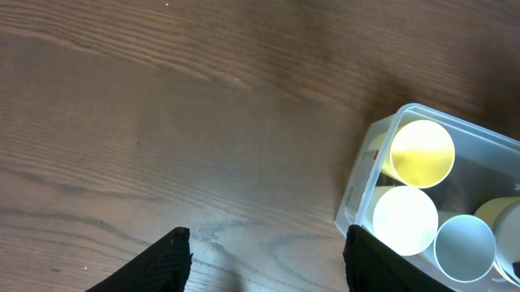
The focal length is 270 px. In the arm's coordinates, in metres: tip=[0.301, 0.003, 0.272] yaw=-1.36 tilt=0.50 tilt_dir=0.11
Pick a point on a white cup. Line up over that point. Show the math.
White cup: at (401, 220)
Going straight down, the gripper lands at: (250, 179)
Offset right in the image ~ 0.170 m
Offset up in the image ~ -0.039 m
Image right, in the arm's axes = (cos(yaw), sin(yaw)) = (cos(-1.36), sin(-1.36)) = (0.209, -0.978)
Image up, in the arm's axes = (-sin(yaw), cos(yaw)) = (0.978, 0.209)
Move = offset right * image right + offset up * image up = 0.170 * (0.209, -0.978) + (-0.039) * (0.978, 0.209) = (-0.003, -0.174) m
New position = tip + move = (0.301, 0.003) + (-0.003, -0.174) = (0.298, -0.171) m
Distance to move = sqrt((-0.003)**2 + (-0.174)**2) = 0.174 m
Lined up before the move (within 0.02 m)? 0.174 >= 0.02, so no
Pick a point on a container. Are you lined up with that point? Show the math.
Container: at (483, 179)
Going straight down, the gripper lands at: (250, 179)
Offset right in the image ~ 0.347 m
Offset up in the image ~ -0.001 m
Image right, in the arm's axes = (cos(yaw), sin(yaw)) = (cos(-1.36), sin(-1.36)) = (0.209, -0.978)
Image up, in the arm's axes = (-sin(yaw), cos(yaw)) = (0.978, 0.209)
Move = offset right * image right + offset up * image up = 0.347 * (0.209, -0.978) + (-0.001) * (0.978, 0.209) = (0.072, -0.340) m
New position = tip + move = (0.301, 0.003) + (0.072, -0.340) = (0.373, -0.337) m
Distance to move = sqrt(0.072**2 + (-0.340)**2) = 0.348 m
Lined up (within 0.02 m)? 0.348 >= 0.02, so no
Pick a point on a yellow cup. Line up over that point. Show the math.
Yellow cup: at (419, 159)
Going straight down, the gripper lands at: (250, 179)
Offset right in the image ~ 0.210 m
Offset up in the image ~ 0.030 m
Image right, in the arm's axes = (cos(yaw), sin(yaw)) = (cos(-1.36), sin(-1.36)) = (0.209, -0.978)
Image up, in the arm's axes = (-sin(yaw), cos(yaw)) = (0.978, 0.209)
Move = offset right * image right + offset up * image up = 0.210 * (0.209, -0.978) + 0.030 * (0.978, 0.209) = (0.073, -0.199) m
New position = tip + move = (0.301, 0.003) + (0.073, -0.199) = (0.374, -0.196) m
Distance to move = sqrt(0.073**2 + (-0.199)**2) = 0.212 m
Lined up before the move (within 0.02 m)? 0.212 >= 0.02, so no
